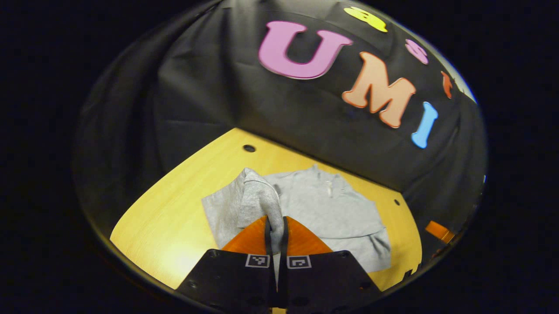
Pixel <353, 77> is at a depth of 14.1 inches.
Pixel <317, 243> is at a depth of 3.4 inches.
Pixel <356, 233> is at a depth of 11.6 inches.
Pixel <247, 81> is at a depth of 17.9 inches.
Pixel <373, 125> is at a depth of 17.7 inches.
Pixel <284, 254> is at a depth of 2.8 inches.
